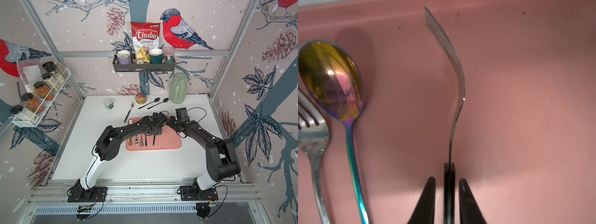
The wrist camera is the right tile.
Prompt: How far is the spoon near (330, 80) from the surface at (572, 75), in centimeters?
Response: 18.6 cm

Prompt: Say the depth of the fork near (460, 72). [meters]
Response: 0.107 m

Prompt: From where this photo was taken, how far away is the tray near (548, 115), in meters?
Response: 0.110 m

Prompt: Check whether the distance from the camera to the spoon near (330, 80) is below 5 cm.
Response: no

